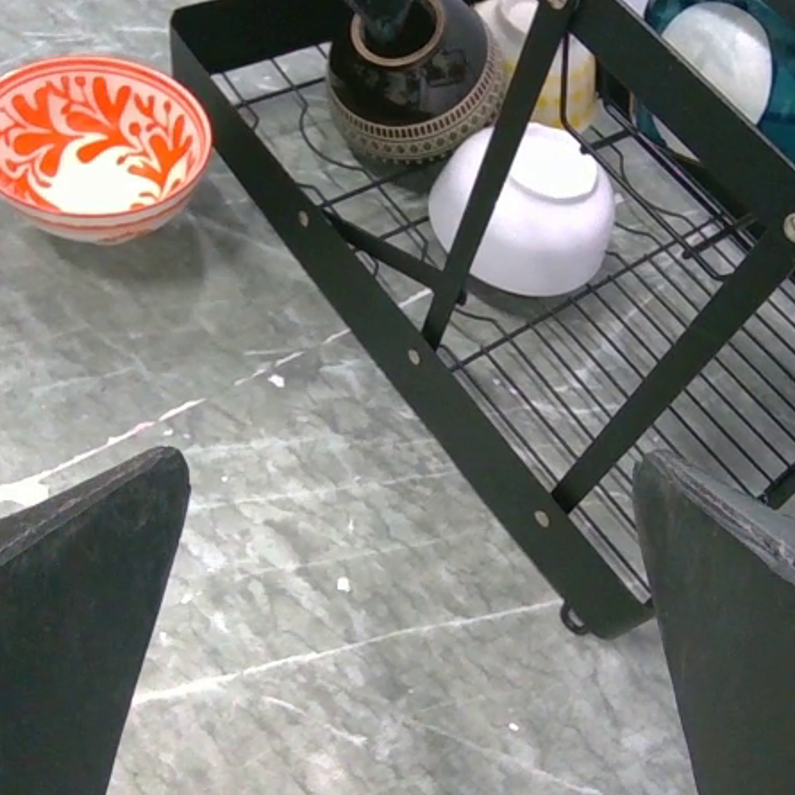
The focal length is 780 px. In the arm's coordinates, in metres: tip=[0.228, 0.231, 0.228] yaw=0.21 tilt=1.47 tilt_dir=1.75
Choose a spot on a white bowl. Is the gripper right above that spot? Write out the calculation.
White bowl: pixel (549, 233)
Going straight down, the gripper lands at: (307, 696)
Error right in the picture: about 0.102 m
Error up in the picture: about 0.227 m
Picture right, in the arm's axes = (cos(yaw), sin(yaw)) = (cos(0.21), sin(0.21)) = (0.978, 0.208)
Picture up, in the arm's axes = (-sin(yaw), cos(yaw)) = (-0.208, 0.978)
Move = error right * picture right + error up * picture up = 0.102 * (0.978, 0.208) + 0.227 * (-0.208, 0.978) = (0.053, 0.243) m
Target = tip + move = (0.228, 0.231) + (0.053, 0.243) = (0.281, 0.474) m
Length of the move = sqrt(0.053^2 + 0.243^2) = 0.249 m
Lined up (within 0.02 m)? 0.249 >= 0.02, so no
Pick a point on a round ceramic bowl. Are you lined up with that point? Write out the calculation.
Round ceramic bowl: pixel (86, 131)
Going straight down, the gripper lands at: (307, 696)
Error right in the picture: about -0.153 m
Error up in the picture: about 0.283 m
Picture right, in the arm's axes = (cos(yaw), sin(yaw)) = (cos(0.21), sin(0.21)) = (0.978, 0.208)
Picture up, in the arm's axes = (-sin(yaw), cos(yaw)) = (-0.208, 0.978)
Move = error right * picture right + error up * picture up = -0.153 * (0.978, 0.208) + 0.283 * (-0.208, 0.978) = (-0.208, 0.245) m
Target = tip + move = (0.228, 0.231) + (-0.208, 0.245) = (0.020, 0.476) m
Length of the move = sqrt((-0.208)^2 + 0.245^2) = 0.321 m
Lined up (within 0.02 m)? 0.321 >= 0.02, so no
